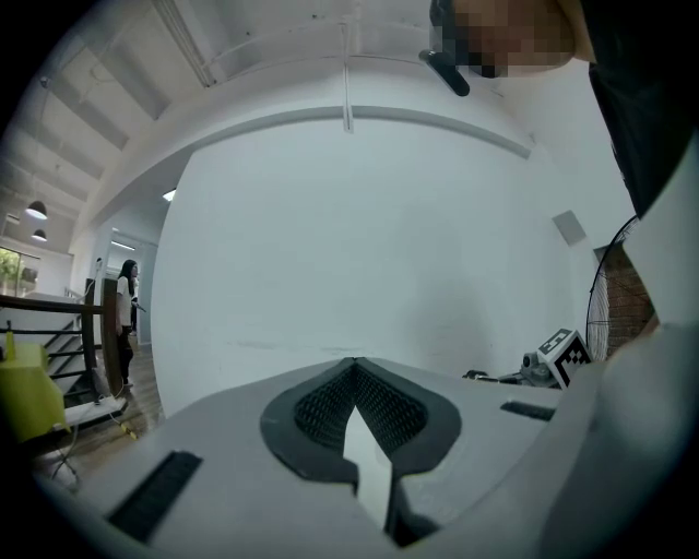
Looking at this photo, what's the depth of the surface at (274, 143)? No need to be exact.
~637 millimetres
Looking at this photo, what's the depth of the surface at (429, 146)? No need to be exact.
~633 millimetres
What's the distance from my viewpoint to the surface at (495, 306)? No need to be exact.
~527 millimetres
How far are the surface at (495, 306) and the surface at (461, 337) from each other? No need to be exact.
~204 millimetres
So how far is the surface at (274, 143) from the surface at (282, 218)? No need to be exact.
~461 millimetres
